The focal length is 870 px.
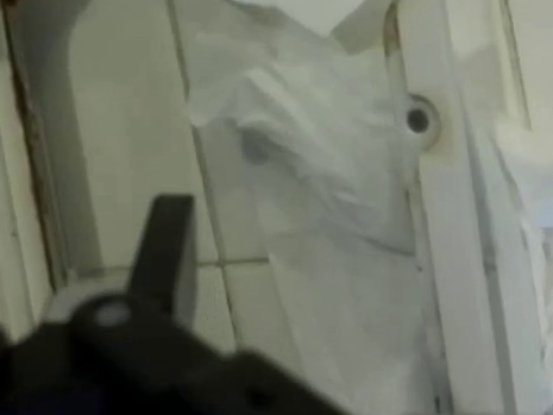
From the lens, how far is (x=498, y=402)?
236mm

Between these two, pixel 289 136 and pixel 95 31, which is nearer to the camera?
pixel 289 136

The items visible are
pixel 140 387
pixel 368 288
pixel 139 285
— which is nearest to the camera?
pixel 140 387

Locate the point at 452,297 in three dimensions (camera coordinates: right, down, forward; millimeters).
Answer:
(46, 24, 234)

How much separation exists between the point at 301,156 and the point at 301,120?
11 millimetres

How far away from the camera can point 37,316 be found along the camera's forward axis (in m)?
0.33

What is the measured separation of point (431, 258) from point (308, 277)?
6.4 cm

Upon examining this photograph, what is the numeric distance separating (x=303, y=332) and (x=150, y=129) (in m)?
0.09

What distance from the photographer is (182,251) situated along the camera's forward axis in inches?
5.39

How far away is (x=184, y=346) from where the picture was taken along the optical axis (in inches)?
4.26

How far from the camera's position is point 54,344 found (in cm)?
11.7

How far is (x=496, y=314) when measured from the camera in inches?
9.20

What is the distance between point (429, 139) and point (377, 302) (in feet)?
0.24

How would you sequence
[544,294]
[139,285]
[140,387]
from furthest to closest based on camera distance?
[544,294], [139,285], [140,387]

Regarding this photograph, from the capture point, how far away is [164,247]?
0.14 m

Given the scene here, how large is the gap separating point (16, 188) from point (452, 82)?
0.18 m

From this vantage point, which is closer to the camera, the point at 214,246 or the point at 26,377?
the point at 26,377

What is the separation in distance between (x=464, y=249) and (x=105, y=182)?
0.502 feet

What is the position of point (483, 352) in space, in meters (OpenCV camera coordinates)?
(0.054, 0.038, 0.235)

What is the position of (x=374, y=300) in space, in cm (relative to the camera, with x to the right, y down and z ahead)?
(3.1, 2.9, 28.0)

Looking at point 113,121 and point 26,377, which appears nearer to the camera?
point 26,377

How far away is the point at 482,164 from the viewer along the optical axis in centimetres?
23.1

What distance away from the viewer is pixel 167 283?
0.13 metres
